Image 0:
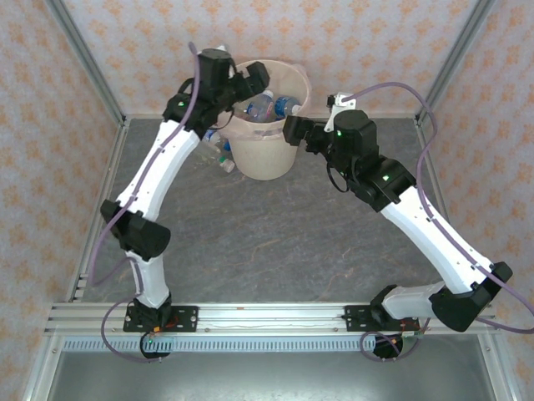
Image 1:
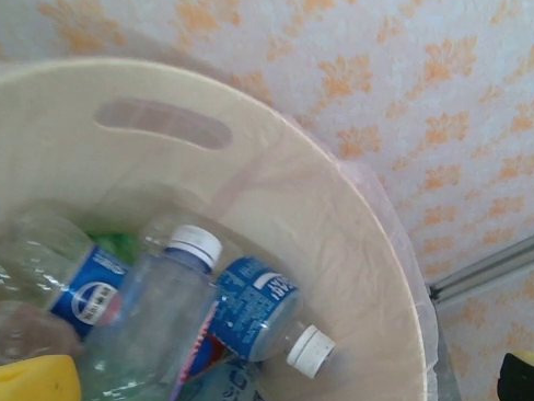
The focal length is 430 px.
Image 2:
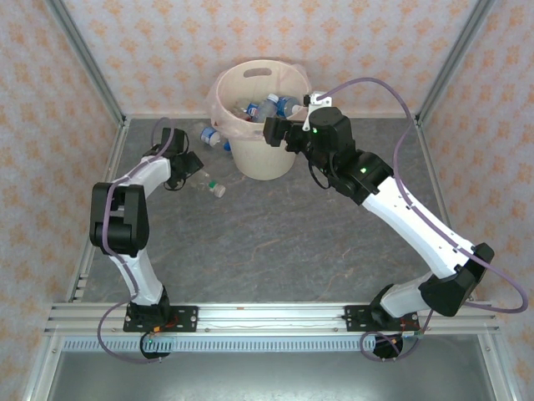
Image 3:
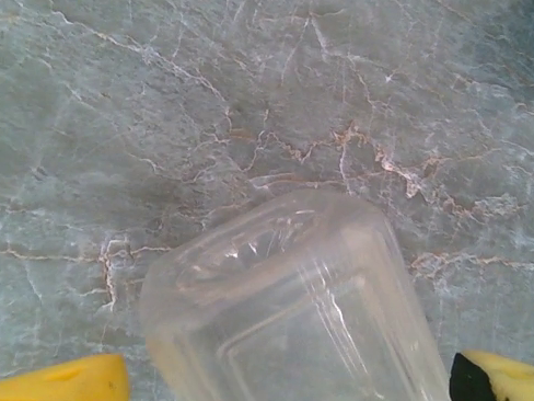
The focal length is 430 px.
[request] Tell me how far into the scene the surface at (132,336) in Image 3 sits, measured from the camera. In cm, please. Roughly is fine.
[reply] The image puts the surface at (132,336) in Image 3 at a depth of 13 cm.
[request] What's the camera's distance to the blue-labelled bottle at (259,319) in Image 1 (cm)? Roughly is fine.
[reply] The estimated depth of the blue-labelled bottle at (259,319) in Image 1 from the camera is 28 cm.
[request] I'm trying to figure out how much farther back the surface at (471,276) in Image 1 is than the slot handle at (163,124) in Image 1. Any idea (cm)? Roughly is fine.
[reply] Along the optical axis, the surface at (471,276) in Image 1 is offset behind the slot handle at (163,124) in Image 1 by 48 cm.
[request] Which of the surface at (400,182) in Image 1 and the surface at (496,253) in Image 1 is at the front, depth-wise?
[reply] Of the surface at (400,182) in Image 1 and the surface at (496,253) in Image 1, the lower depth value goes to the surface at (400,182) in Image 1.
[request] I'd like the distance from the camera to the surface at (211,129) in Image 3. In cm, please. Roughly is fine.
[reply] The depth of the surface at (211,129) in Image 3 is 14 cm.
